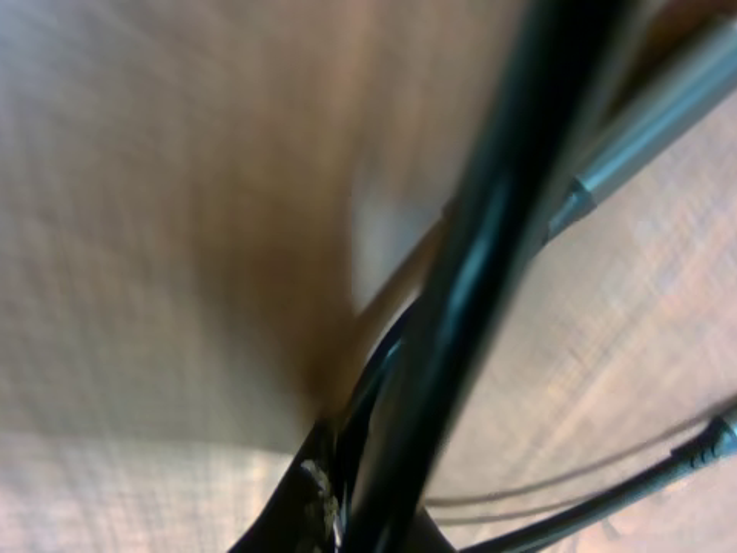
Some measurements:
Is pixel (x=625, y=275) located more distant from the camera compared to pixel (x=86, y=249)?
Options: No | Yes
Yes
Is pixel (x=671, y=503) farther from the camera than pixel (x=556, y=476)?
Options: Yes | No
Yes
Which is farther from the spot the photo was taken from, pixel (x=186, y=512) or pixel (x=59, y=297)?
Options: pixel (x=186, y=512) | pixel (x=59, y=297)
pixel (x=186, y=512)
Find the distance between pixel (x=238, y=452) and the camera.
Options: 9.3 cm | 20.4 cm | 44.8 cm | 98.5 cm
9.3 cm
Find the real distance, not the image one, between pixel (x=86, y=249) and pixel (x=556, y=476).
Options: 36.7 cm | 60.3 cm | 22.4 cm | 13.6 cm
13.6 cm
